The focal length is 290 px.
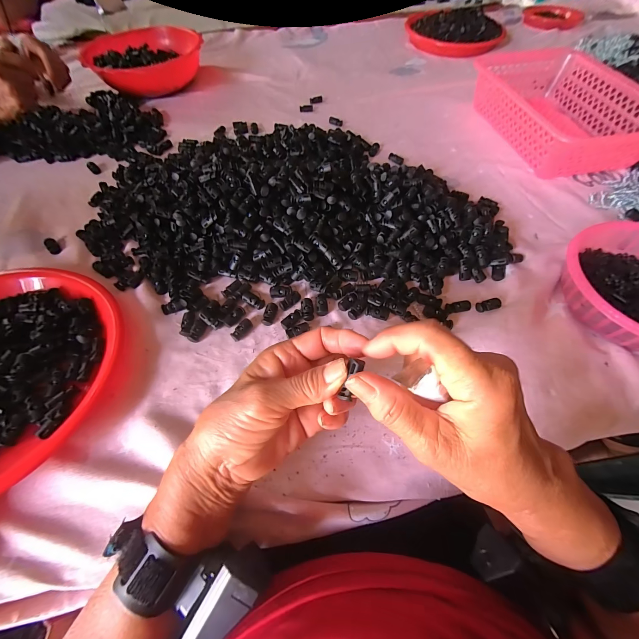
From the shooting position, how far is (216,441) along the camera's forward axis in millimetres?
184

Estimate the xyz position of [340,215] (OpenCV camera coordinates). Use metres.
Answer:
(0.027, -0.134, 0.367)

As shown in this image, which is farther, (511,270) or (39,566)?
(511,270)

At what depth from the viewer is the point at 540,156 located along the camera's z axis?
0.44m

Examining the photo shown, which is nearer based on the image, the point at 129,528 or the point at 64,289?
the point at 129,528

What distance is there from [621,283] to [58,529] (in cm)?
61.2

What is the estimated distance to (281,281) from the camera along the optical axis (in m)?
0.36

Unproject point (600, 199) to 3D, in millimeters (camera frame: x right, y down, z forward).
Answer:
(420, -180, 427)

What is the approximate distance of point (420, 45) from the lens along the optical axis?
69.3 cm

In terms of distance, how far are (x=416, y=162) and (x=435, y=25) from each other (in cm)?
51.0

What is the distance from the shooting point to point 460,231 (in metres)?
0.37

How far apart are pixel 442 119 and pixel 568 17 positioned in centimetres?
64.7

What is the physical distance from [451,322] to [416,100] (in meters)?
0.52

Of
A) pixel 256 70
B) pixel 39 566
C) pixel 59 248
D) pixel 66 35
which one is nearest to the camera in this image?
pixel 39 566

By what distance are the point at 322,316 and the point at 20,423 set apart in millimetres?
310

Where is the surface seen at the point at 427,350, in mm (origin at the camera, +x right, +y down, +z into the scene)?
(60, 17, 159)

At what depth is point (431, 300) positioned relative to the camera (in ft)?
1.13

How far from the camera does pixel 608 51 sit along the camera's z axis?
0.65 metres

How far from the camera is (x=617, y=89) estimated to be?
1.555 feet

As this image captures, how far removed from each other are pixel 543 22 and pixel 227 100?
34.52 inches

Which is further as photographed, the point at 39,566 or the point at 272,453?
the point at 39,566

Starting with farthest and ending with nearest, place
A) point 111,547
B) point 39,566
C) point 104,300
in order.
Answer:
point 104,300 > point 39,566 > point 111,547

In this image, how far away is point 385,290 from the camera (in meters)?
0.34
